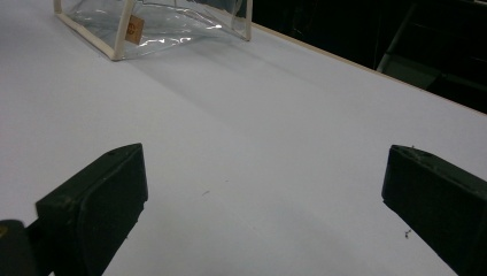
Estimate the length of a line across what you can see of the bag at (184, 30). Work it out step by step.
True size ≈ 27.4 cm
Edge pixels: (75, 30), (249, 30)
Apparent size = 249 - 75 = 174 px
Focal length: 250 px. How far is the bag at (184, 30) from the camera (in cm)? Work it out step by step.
Distance from the camera = focal length * true size / apparent size = 250 * 27.4 / 174 = 39.4 cm
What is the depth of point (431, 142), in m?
0.281
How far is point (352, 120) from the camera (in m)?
0.292
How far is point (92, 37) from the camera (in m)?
0.335
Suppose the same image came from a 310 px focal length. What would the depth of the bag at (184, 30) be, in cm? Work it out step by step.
Distance from the camera = focal length * true size / apparent size = 310 * 27.4 / 174 = 48.8 cm
